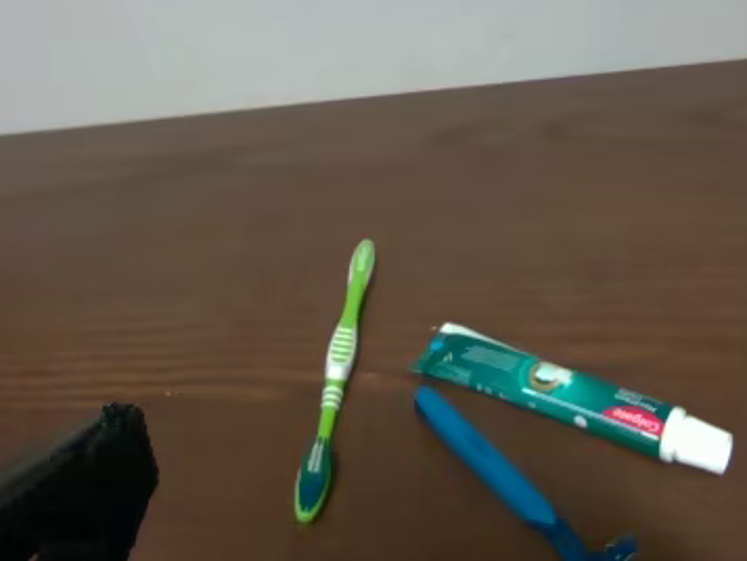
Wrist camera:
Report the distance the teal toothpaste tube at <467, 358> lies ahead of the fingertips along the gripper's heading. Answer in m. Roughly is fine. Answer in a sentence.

In the gripper's forward direction, the gap from the tips to the teal toothpaste tube at <467, 358> measures 0.18 meters.

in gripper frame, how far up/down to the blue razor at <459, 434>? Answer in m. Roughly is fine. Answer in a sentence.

The gripper's vertical error to the blue razor at <459, 434>, expressed in its own frame, is 0.14 meters down.

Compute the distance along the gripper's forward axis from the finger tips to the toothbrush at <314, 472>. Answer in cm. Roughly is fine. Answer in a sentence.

For the fingertips to be even with the toothbrush at <314, 472>, the arm must advance 13 centimeters.

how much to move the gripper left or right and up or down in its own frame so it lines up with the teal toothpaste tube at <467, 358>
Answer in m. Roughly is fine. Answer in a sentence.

To line the gripper up with the teal toothpaste tube at <467, 358> in its own frame, it should move 0.01 meters to the right and 0.14 meters down.

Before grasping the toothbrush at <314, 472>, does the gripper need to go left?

Yes.

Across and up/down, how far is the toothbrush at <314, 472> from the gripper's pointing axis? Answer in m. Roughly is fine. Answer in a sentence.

In the tool frame, pointing the fingers straight at the toothbrush at <314, 472> calls for a shift of 0.06 meters to the left and 0.15 meters down.

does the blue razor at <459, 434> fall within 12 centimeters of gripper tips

No.

